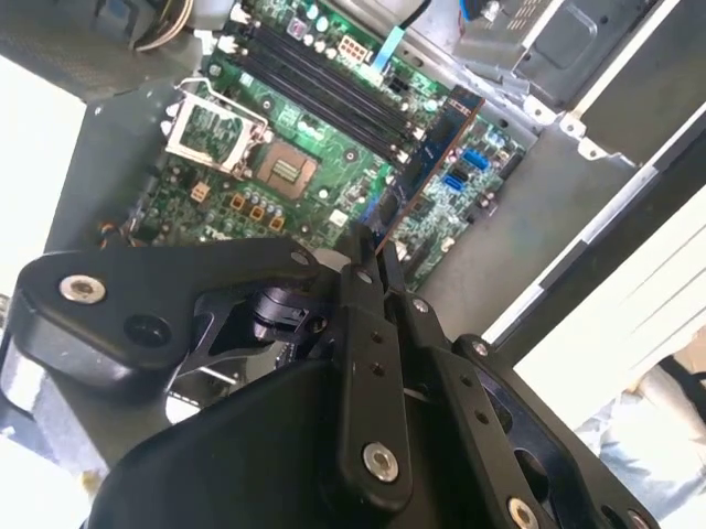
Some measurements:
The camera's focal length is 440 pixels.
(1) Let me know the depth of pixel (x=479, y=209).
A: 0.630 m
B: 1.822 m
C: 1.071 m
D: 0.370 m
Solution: D: 0.370 m
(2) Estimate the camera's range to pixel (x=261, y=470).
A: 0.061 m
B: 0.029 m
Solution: A: 0.061 m
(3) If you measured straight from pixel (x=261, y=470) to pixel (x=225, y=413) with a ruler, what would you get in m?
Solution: 0.010 m
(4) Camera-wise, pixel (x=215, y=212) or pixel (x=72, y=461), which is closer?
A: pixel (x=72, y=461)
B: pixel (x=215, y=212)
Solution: A: pixel (x=72, y=461)
